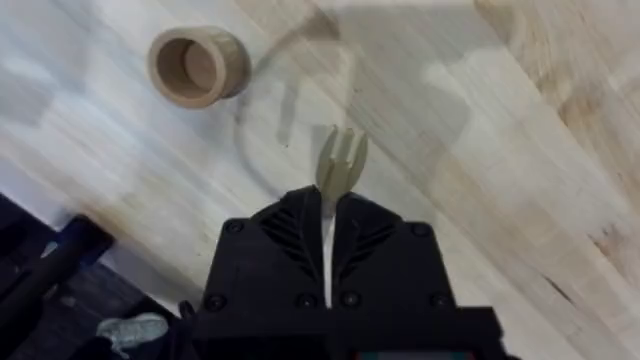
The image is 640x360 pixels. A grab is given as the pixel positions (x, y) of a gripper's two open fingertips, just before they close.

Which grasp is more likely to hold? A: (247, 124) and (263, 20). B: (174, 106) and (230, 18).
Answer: B

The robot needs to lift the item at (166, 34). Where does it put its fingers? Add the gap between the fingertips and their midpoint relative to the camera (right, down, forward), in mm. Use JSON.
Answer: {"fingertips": [[177, 13], [224, 110]], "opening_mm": 79, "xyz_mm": [-96, -87, 288]}

